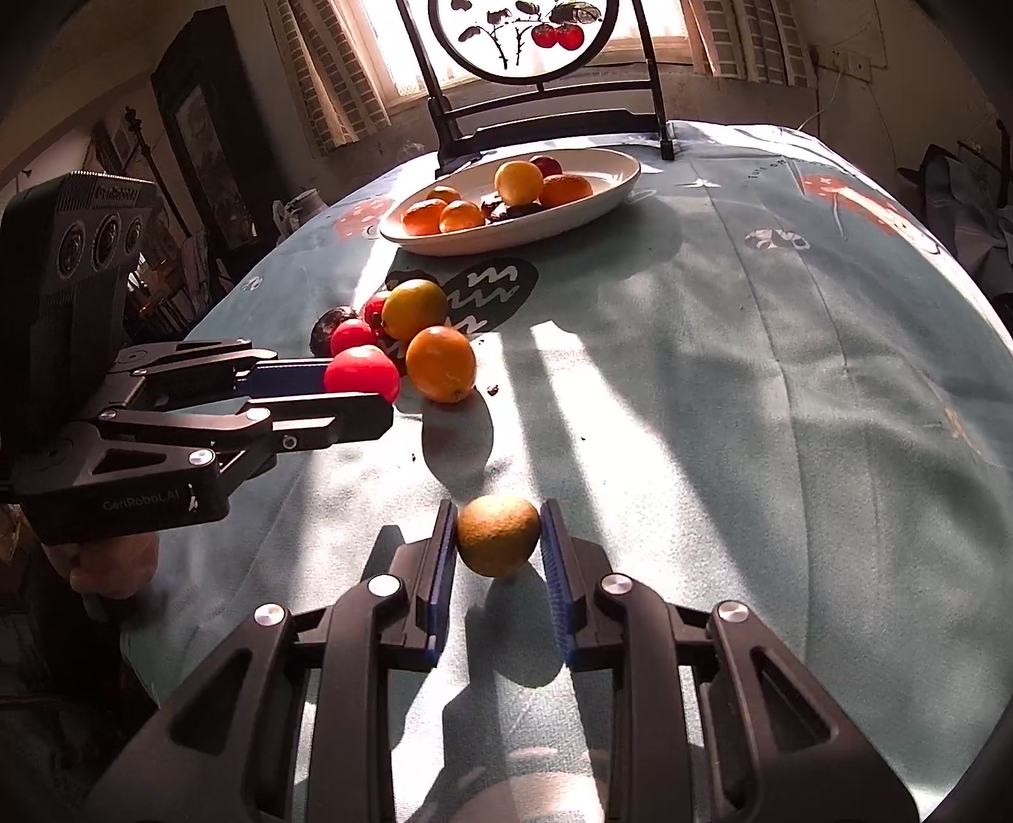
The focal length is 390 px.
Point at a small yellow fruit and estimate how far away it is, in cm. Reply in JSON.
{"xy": [413, 307], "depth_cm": 21.8}
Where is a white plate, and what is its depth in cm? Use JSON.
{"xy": [613, 173], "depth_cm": 32.8}
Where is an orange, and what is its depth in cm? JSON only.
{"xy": [459, 215], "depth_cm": 27.8}
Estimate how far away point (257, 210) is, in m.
1.282
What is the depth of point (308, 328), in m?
0.306
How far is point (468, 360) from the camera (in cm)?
18.2
